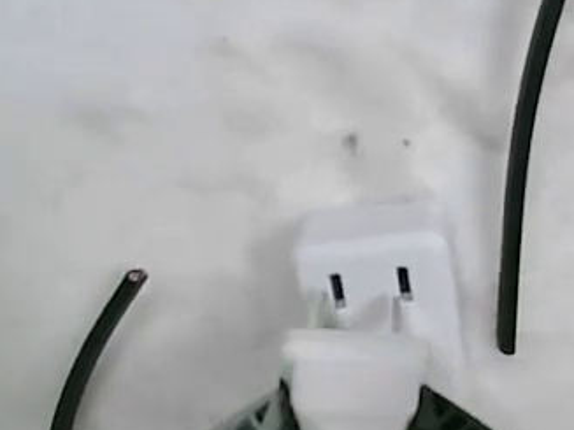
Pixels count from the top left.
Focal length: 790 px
direct distance the white plug at column 355, row 367–the white socket at column 373, row 264 ... 4 cm
direct distance point column 116, row 413–the tabletop at column 67, row 62 ... 8 cm
direct distance point column 171, row 57–point column 534, row 202 ... 8 cm
direct distance point column 150, row 243–point column 46, row 416 ... 5 cm
direct distance point column 437, row 299–point column 332, row 279 ... 2 cm
the tabletop at column 67, row 62 minus the white plug at column 355, row 367 depth ... 4 cm
